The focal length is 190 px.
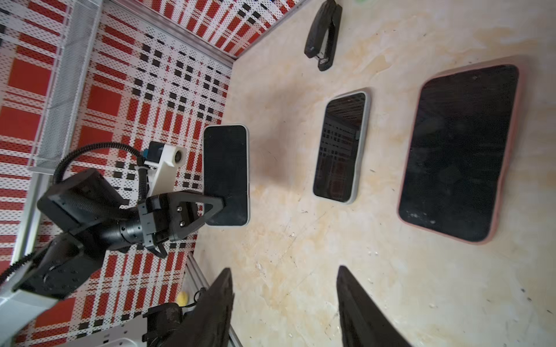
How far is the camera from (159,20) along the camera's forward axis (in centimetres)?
63.6

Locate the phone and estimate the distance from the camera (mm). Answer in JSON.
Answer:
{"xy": [225, 168], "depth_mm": 304}

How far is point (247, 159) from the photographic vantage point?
0.982 feet

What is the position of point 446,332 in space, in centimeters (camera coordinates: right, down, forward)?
(14.7, 13.6, 17.3)

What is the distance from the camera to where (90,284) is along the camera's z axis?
60.0 centimetres

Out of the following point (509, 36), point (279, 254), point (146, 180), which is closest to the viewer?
point (509, 36)

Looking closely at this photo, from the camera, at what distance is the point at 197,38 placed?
0.706 meters

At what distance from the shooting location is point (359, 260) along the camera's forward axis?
0.801 feet

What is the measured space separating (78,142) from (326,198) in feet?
2.342

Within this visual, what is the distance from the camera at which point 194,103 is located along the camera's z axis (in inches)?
29.16

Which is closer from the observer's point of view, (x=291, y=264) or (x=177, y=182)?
(x=291, y=264)

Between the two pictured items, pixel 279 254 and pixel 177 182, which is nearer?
pixel 279 254

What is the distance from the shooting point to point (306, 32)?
1.377 feet

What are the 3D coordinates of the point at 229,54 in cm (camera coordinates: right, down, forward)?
(-20.6, -42.7, 77.0)

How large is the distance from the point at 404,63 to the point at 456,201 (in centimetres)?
16.6

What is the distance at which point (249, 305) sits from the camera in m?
0.401

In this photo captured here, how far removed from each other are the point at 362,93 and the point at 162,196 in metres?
0.314
